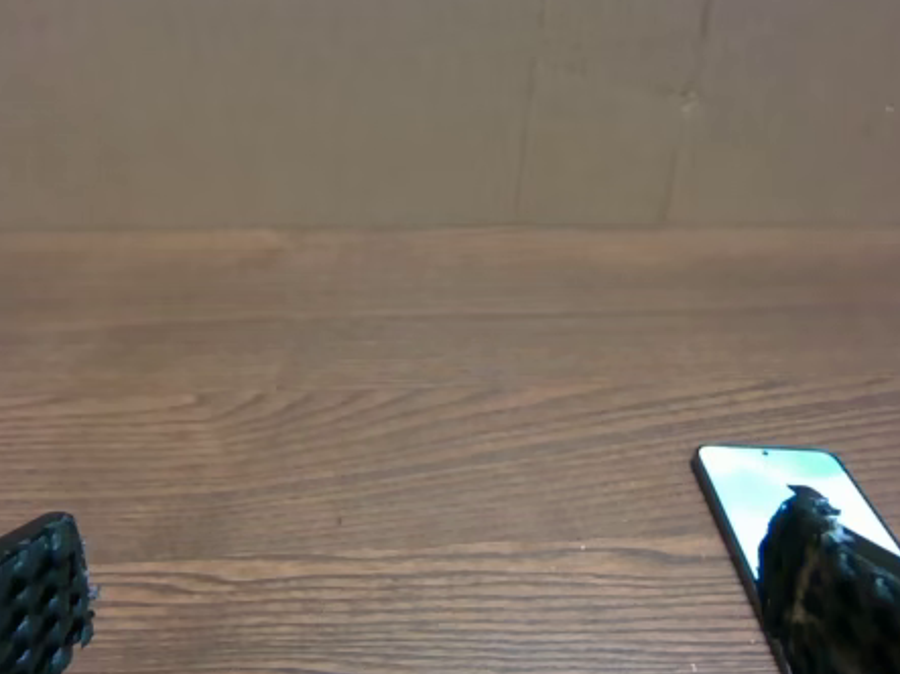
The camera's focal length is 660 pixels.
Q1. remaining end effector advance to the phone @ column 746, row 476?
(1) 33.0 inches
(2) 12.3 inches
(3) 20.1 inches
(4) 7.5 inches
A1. (4) 7.5 inches

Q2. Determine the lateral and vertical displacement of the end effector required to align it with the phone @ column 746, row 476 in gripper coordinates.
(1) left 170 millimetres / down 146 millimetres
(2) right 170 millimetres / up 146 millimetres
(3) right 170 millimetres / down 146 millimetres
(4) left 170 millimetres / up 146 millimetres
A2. (3) right 170 millimetres / down 146 millimetres

